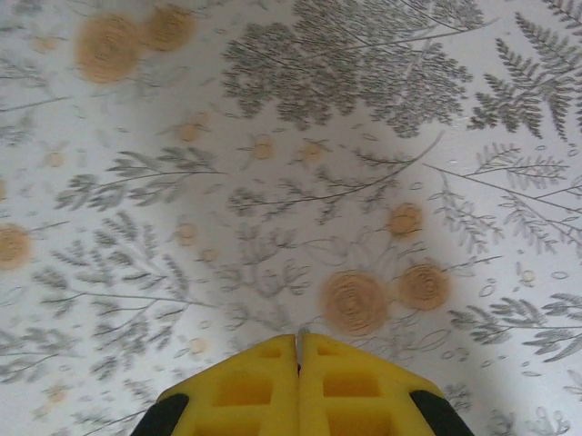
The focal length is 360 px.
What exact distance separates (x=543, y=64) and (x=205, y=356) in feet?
0.845

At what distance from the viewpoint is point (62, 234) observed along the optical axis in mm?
223

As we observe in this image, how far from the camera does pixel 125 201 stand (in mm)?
220

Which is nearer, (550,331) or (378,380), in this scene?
(378,380)

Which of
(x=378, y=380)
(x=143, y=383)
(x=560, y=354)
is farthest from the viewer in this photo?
(x=143, y=383)

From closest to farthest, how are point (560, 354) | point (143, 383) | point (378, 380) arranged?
point (378, 380) < point (560, 354) < point (143, 383)

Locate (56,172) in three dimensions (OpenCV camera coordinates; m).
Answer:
(-0.152, -0.029, 0.225)

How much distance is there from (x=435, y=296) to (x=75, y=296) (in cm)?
21.8

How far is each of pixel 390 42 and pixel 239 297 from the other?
0.574ft

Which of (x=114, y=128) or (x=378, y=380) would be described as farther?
(x=114, y=128)

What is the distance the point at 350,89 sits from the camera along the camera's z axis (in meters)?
0.209

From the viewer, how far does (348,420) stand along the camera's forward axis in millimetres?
59

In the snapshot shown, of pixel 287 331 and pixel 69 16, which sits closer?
pixel 287 331

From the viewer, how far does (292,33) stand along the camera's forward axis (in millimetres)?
213

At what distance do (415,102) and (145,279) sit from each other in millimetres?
192

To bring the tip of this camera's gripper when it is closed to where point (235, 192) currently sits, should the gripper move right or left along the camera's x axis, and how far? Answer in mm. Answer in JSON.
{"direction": "left", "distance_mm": 36}

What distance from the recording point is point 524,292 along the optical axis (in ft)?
0.641

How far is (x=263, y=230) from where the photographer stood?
21.1 cm

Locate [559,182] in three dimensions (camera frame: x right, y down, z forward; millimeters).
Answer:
(148, -20, 195)

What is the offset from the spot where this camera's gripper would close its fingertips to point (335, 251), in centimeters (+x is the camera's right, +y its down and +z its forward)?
(2.3, -1.6, 11.3)

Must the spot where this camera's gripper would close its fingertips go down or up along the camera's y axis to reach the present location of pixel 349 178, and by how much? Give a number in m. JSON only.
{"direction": "up", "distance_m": 0.058}

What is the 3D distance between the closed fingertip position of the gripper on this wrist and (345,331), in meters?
0.119

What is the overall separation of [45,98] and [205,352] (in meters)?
0.193

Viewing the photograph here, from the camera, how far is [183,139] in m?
0.218

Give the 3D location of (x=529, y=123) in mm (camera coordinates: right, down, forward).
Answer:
(133, -53, 198)

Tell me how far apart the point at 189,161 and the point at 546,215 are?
0.682ft

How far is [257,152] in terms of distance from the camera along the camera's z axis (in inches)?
8.38
